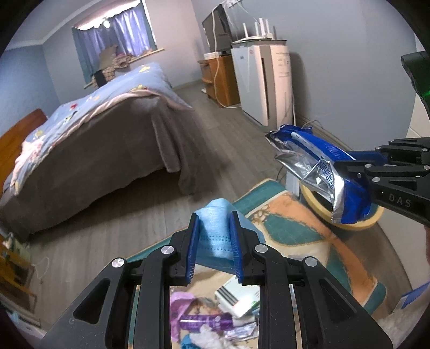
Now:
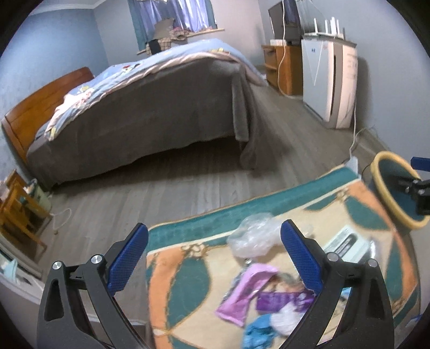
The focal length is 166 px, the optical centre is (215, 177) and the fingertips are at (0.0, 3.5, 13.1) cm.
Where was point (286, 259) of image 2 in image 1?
[204, 285]
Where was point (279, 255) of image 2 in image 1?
[198, 283]
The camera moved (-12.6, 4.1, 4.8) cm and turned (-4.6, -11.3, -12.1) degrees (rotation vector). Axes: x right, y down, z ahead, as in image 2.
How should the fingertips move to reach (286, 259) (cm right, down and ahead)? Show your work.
In image 1: (204, 285)
Lens distortion: too large to triangulate
Depth ≈ 23.6 cm
Right of the camera ≈ 11.9 cm
Down from the camera ≈ 13.8 cm
From the fingertips = (right, down, depth) - fingertips = (11.9, 13.8, 23.6) - (0.0, 3.5, 13.1) = (11.9, 10.3, 10.5) cm
Between the fingers? no
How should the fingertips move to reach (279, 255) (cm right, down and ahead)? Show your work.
In image 1: (198, 283)
Lens distortion: too large to triangulate
Depth ≈ 24.4 cm
Right of the camera ≈ 10.9 cm
Down from the camera ≈ 13.2 cm
From the fingertips = (right, down, depth) - fingertips = (10.9, 13.2, 24.4) - (0.0, 3.5, 13.1) = (10.9, 9.7, 11.3) cm
Between the fingers? no
